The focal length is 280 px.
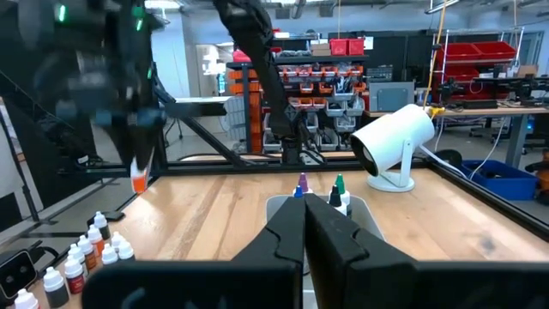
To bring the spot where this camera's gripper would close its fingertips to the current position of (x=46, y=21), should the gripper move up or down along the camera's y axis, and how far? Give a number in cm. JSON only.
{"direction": "up", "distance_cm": 15.1}

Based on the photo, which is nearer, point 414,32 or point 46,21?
point 46,21

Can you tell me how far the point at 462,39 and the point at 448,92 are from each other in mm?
2958

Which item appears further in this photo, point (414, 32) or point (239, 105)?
point (414, 32)

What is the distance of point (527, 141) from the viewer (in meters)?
3.143

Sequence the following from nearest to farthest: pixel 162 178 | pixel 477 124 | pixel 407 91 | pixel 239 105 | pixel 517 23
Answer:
pixel 162 178
pixel 407 91
pixel 239 105
pixel 477 124
pixel 517 23

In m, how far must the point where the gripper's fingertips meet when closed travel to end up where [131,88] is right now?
0.320

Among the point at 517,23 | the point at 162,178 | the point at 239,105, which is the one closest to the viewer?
the point at 162,178

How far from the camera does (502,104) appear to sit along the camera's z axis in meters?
2.434

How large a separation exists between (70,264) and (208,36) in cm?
466.2

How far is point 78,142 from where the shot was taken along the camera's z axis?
749 millimetres

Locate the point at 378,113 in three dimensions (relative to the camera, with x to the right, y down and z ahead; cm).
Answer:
(79.9, -32.7, 215.8)

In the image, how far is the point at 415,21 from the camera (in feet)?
14.564

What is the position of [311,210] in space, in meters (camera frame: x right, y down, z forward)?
(0.011, 0.017, 0.088)

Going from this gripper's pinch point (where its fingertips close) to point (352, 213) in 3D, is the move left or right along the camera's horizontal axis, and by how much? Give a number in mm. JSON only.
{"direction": "right", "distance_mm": 98}

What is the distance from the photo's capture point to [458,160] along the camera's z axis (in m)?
0.730

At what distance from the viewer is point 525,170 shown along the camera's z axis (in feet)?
8.181

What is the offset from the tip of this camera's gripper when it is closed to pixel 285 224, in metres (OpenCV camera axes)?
(-0.008, 0.000, -0.033)

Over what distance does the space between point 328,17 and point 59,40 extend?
4.733 meters

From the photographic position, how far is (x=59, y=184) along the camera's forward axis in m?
2.442

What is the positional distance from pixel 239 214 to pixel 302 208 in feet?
1.527

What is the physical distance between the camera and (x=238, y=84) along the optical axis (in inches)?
102.90

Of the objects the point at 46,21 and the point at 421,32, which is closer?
the point at 46,21

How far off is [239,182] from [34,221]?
7.884 ft

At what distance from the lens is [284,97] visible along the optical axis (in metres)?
0.657

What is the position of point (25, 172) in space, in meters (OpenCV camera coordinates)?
(-1.929, 0.132, 2.115)

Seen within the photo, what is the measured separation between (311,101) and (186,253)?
201.7cm
